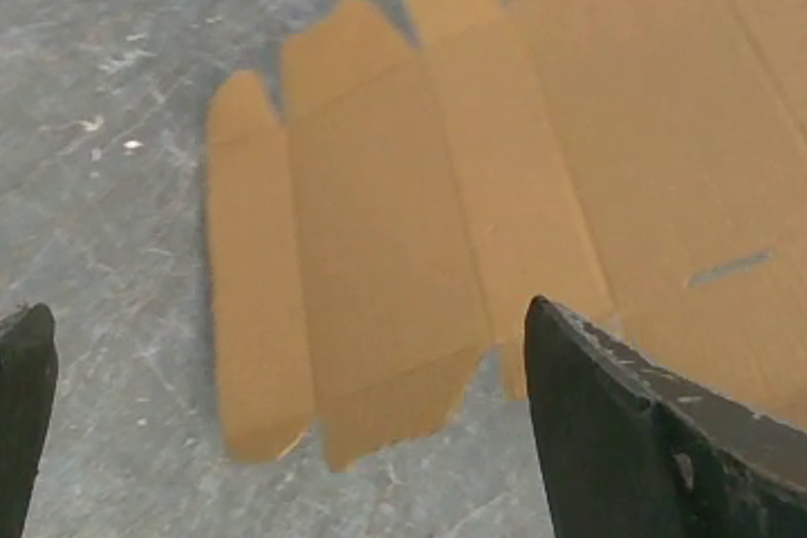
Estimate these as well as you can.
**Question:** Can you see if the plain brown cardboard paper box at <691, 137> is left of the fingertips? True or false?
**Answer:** False.

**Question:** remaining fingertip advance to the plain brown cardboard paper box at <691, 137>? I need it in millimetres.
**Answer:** 168 mm.

